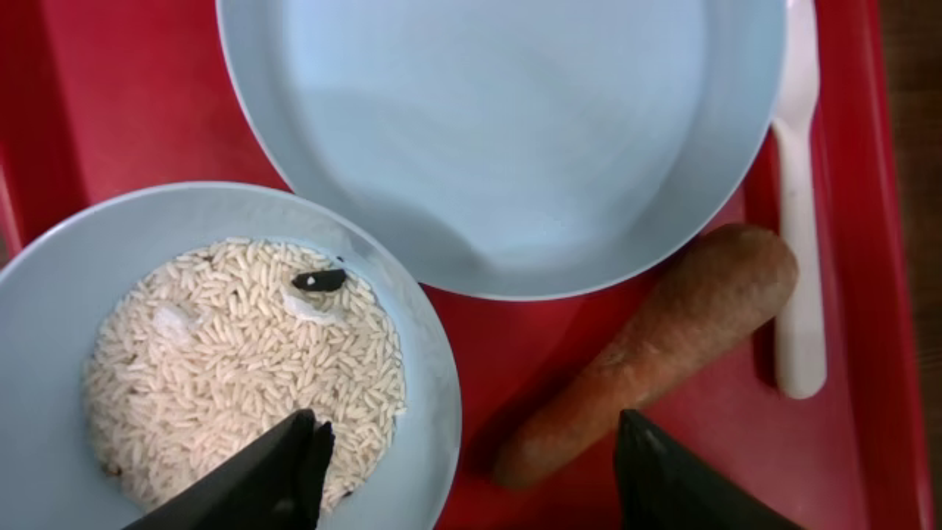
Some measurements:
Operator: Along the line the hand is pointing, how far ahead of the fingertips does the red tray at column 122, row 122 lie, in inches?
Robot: 3.4 inches from the fingertips.
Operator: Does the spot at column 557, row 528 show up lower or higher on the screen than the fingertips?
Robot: The spot at column 557, row 528 is lower in the image.
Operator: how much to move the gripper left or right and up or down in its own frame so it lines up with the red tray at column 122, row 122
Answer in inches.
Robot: It's 4.4 inches left and 1.8 inches up in the gripper's frame.
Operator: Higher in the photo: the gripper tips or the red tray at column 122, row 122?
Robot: The red tray at column 122, row 122 is higher in the photo.
